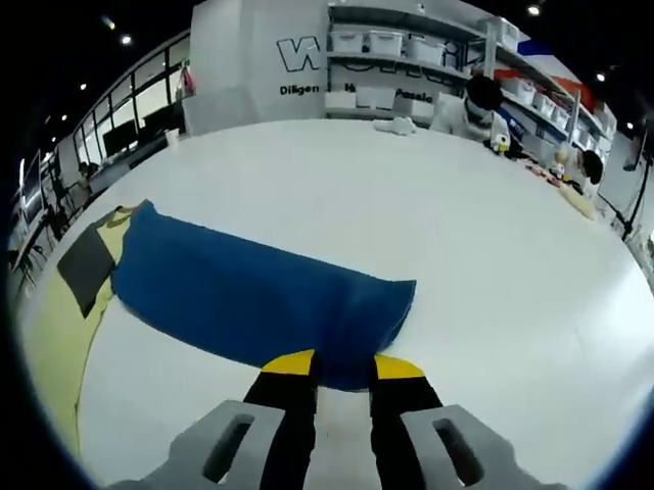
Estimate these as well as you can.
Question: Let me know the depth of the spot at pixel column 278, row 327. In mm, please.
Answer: Roughly 133 mm.

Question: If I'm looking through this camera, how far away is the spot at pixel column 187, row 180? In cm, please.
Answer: Approximately 33.4 cm.

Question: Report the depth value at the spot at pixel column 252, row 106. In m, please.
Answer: About 1.035 m from the camera.

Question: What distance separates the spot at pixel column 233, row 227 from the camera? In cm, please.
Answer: 21.6 cm.

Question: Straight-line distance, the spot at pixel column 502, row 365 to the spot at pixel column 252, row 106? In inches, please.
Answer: roughly 59.9 in

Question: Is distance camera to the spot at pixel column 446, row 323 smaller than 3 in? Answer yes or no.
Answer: No

